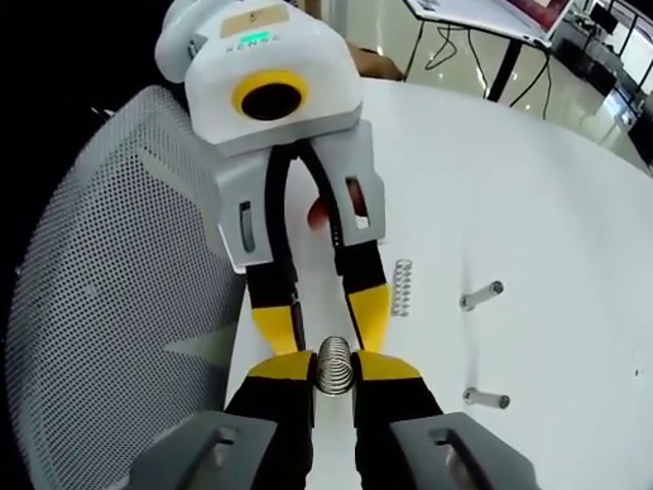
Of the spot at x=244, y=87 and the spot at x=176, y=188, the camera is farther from the spot at x=176, y=188.
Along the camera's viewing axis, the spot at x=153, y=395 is 164 millimeters out.
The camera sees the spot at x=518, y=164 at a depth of 304 millimeters.
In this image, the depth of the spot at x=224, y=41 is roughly 64 millimeters.
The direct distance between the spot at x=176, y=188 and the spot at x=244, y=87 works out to 154 millimeters.
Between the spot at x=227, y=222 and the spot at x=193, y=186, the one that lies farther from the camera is the spot at x=193, y=186.
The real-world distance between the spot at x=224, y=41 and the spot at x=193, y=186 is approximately 168 millimeters.
